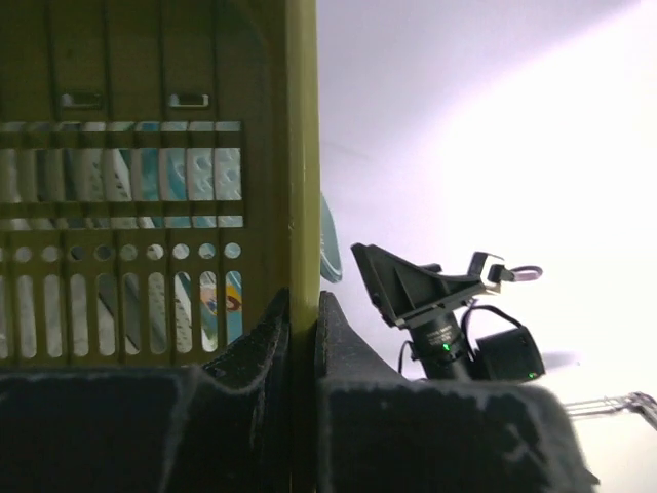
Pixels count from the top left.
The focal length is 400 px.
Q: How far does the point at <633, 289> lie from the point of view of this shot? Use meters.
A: About 0.848 meters
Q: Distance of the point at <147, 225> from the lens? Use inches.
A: About 9.3 inches
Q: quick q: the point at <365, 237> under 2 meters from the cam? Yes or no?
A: Yes
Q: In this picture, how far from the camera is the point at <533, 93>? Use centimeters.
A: About 73.7 centimeters
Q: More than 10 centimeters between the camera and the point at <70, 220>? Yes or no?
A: Yes
